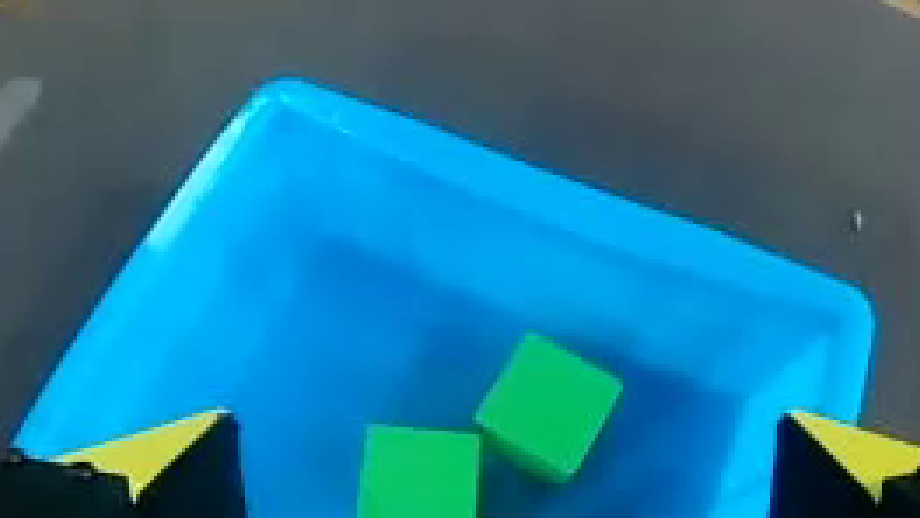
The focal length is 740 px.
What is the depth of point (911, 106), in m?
0.294
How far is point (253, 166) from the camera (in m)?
0.190
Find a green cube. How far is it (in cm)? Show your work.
Location: (547, 407)
Edges: (500, 379), (595, 439)
Apparent size = √((595 - 500)² + (439 - 379)²) = 112 px
Real size ≈ 2.9 cm
Distance from the camera = focal length · real size / apparent size = 740 · 2.9 / 112 = 19.2 cm
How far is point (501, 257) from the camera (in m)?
0.204
